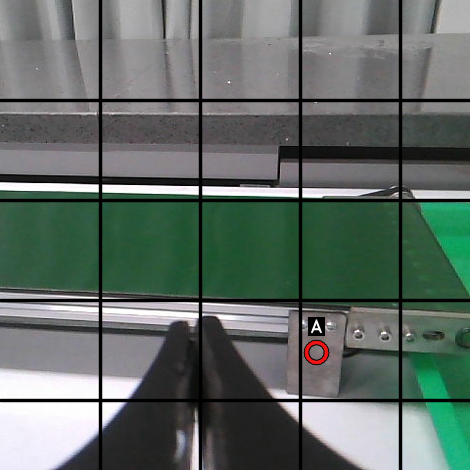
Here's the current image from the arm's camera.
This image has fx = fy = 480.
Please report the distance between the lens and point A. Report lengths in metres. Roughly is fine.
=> 0.30 m
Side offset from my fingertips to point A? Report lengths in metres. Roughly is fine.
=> right 0.07 m
